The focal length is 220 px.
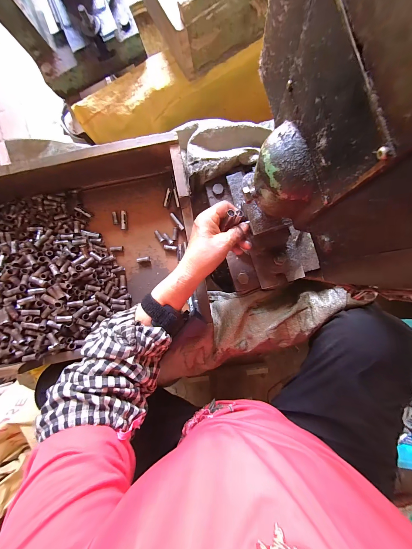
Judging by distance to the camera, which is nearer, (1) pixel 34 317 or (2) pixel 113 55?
(1) pixel 34 317

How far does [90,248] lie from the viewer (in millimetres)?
401

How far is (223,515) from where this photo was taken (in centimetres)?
20.1

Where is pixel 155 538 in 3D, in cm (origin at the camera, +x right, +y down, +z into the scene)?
(-4.2, 22.1, 18.2)

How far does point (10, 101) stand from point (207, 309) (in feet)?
4.038

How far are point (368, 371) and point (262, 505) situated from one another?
224 millimetres

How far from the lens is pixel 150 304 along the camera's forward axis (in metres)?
0.300

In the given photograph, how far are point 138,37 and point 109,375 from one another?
2.051ft

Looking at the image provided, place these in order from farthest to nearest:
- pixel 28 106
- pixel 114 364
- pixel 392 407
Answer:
pixel 28 106, pixel 392 407, pixel 114 364

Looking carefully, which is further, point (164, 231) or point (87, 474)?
point (164, 231)

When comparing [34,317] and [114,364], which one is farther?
[34,317]

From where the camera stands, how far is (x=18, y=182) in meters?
0.464

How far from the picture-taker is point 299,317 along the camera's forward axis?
15.67 inches

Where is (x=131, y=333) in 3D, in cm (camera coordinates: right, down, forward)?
(-9.7, 7.6, 28.2)

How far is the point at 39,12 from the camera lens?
0.425 m

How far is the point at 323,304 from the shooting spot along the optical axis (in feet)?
1.253

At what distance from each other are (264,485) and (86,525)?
6.61 inches

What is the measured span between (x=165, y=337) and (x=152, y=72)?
54.0cm

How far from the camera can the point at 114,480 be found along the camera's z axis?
8.51 inches

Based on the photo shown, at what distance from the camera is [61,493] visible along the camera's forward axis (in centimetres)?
19.1

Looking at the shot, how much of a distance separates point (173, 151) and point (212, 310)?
302 millimetres

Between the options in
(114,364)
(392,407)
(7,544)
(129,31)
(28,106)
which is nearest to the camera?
(7,544)

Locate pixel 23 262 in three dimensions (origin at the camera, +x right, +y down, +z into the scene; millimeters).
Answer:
(-319, -21, 378)
